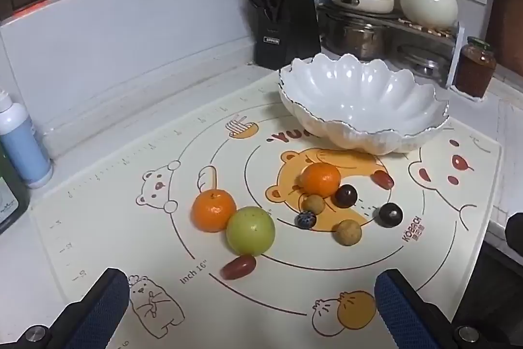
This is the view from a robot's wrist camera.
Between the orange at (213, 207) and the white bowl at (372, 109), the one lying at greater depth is the white bowl.
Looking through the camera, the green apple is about 279mm away.
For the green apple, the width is 47mm.
